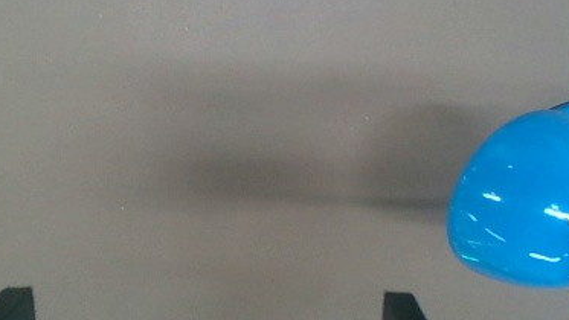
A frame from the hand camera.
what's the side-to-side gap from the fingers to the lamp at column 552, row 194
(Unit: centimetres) 17.8cm right
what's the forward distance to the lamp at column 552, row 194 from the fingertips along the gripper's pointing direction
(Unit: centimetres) 15.9cm
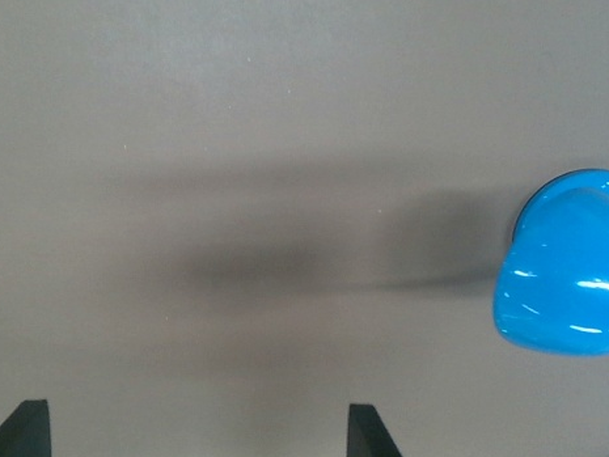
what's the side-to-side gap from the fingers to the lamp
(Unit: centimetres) 21.0cm right
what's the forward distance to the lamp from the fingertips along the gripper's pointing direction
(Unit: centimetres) 13.1cm
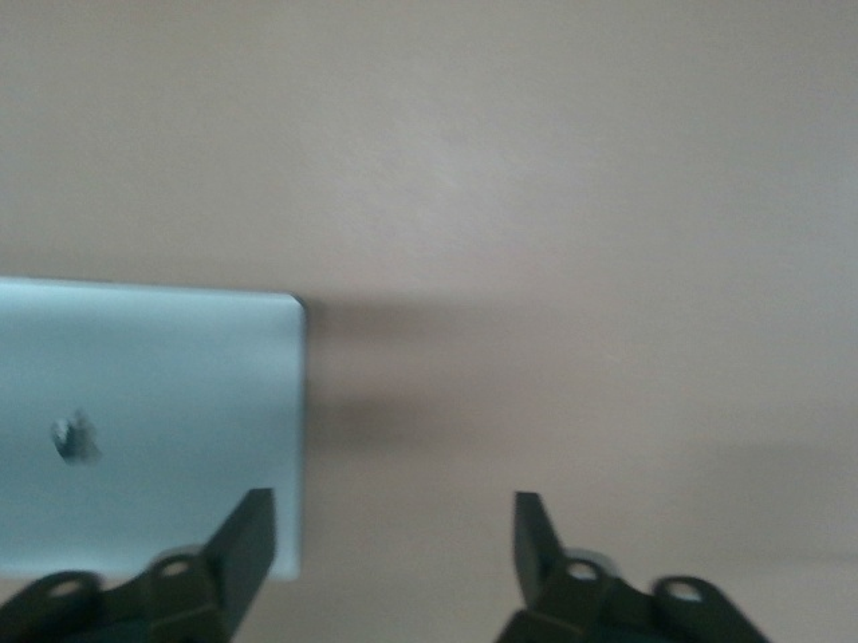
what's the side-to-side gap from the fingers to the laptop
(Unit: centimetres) 18.0cm left
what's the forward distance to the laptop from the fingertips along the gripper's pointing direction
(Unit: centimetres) 19.4cm
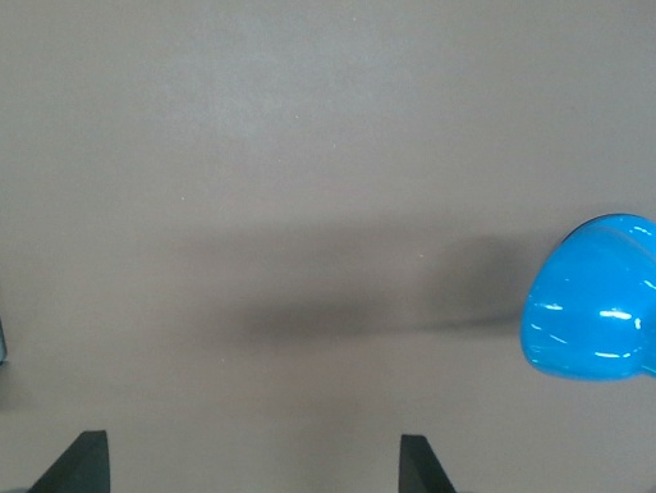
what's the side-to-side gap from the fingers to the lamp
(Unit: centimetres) 21.2cm right
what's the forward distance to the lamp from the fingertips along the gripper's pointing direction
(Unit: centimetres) 14.6cm
